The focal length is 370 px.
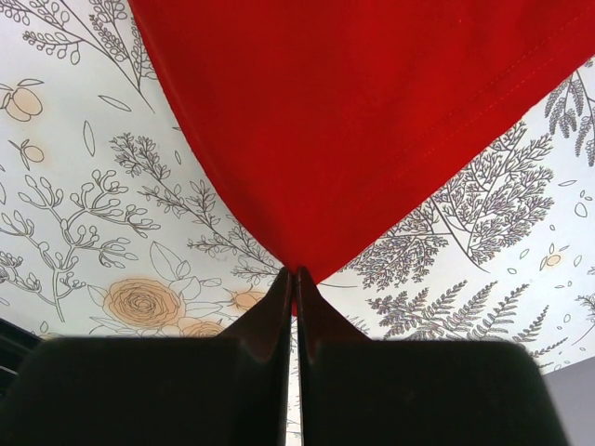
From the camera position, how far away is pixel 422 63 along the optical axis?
5.00 inches

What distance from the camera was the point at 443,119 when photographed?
5.56 inches

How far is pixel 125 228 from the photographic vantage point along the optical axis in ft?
0.53

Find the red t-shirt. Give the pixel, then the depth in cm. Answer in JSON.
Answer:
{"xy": [353, 111], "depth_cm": 13.4}

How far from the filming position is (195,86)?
0.12 meters

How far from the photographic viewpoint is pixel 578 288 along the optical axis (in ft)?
0.68

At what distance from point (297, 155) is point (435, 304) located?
12.4cm

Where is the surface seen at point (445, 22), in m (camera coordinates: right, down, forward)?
(0.049, -0.068, 0.119)

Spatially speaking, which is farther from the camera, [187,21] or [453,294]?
[453,294]

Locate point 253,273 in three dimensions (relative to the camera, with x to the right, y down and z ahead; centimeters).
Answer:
(-2.2, 2.3, 18.3)

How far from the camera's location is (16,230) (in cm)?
15.8

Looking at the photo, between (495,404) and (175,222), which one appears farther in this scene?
(175,222)

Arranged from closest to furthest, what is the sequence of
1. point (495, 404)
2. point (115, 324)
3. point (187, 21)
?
point (495, 404), point (187, 21), point (115, 324)

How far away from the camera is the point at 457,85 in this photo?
0.13 meters

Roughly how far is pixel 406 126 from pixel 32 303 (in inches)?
7.85

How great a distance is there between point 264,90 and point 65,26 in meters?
0.07

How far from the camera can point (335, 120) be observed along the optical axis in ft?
0.45

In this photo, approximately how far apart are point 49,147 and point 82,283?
74 millimetres
